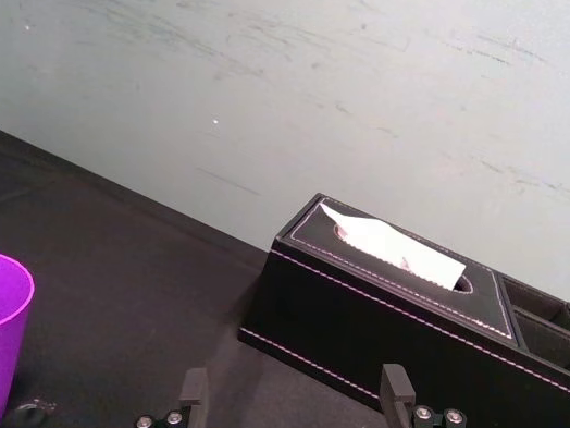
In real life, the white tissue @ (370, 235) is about 10.7 centimeters long.
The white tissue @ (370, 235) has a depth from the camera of 34.0 centimeters.
